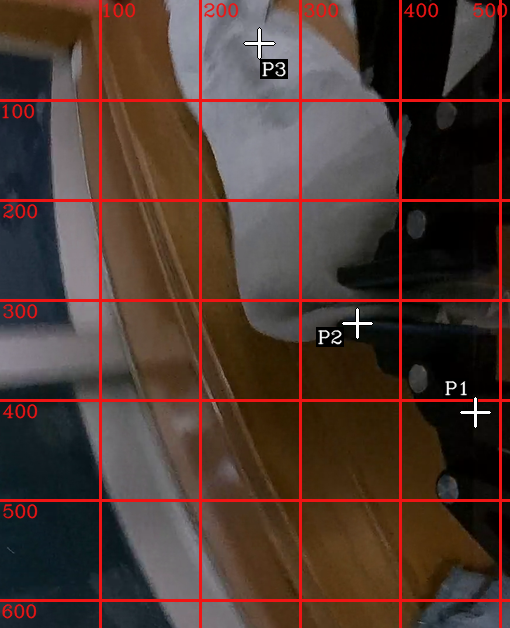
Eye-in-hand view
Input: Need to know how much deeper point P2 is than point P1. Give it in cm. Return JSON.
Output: {"result_cm": 5.0}
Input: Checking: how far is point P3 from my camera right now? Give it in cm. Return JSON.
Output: {"result_cm": 25.5}
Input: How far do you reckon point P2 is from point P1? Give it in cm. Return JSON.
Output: {"result_cm": 5.3}
